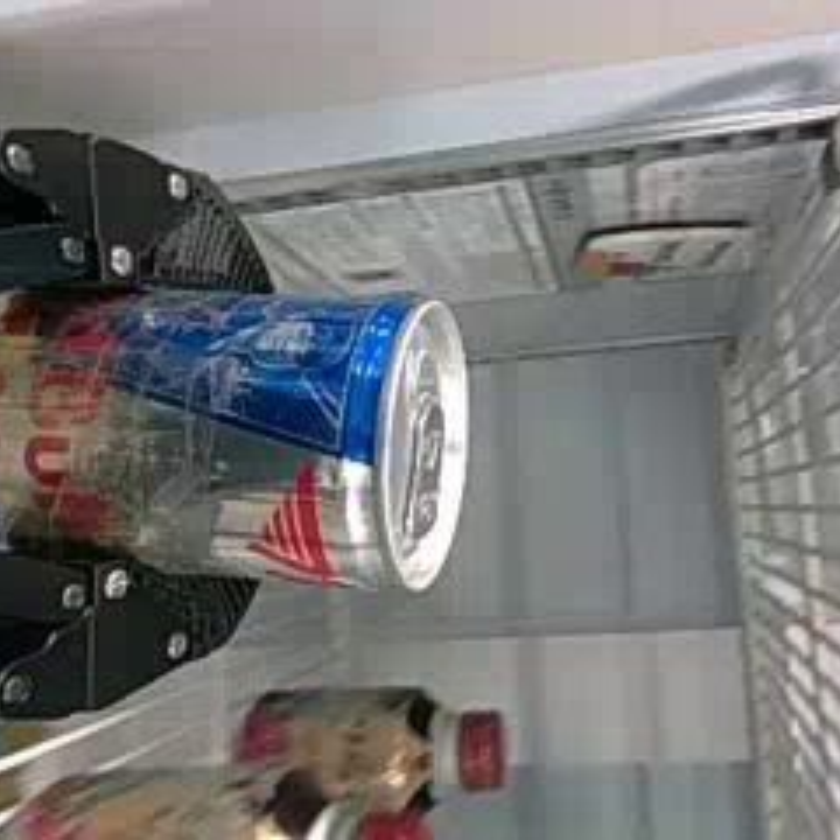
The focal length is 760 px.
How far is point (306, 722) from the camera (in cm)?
36.7
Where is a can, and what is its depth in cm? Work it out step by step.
Position in the image: (208, 432)
Opposite edges: (169, 568), (177, 292)
Size in the image = √((177 − 169)² + (568 − 292)²) = 276 px
True size ≈ 5.1 cm
Depth = focal length × true size / size in the image = 760 × 5.1 / 276 = 14.0 cm
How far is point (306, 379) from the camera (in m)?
0.125
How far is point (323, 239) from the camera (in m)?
0.294
